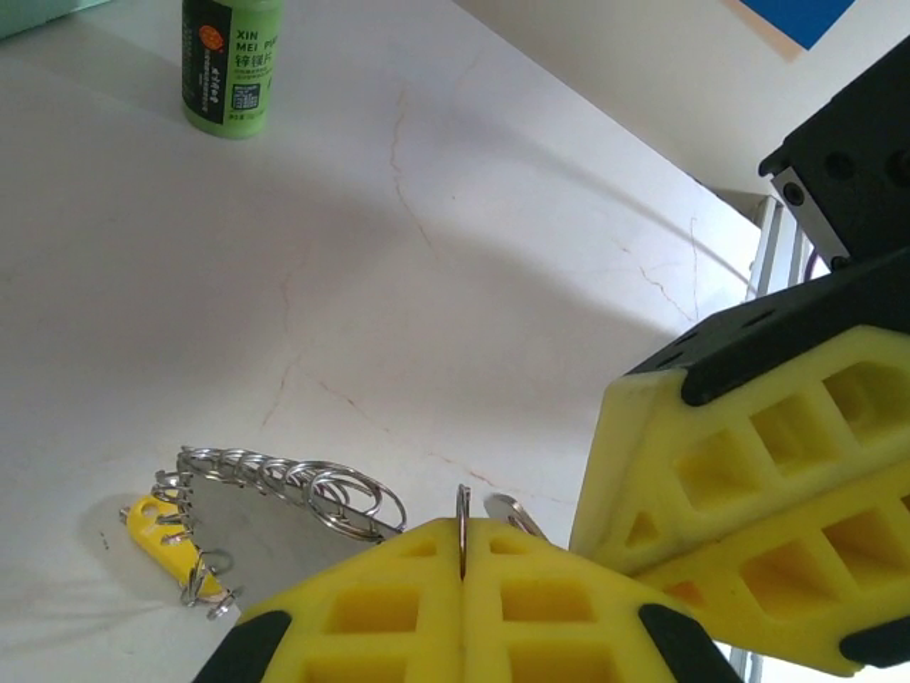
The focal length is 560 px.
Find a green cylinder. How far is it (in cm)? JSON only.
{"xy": [229, 34], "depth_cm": 29.3}
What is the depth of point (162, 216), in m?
0.297
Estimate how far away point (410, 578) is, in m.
0.072
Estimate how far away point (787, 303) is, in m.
0.085
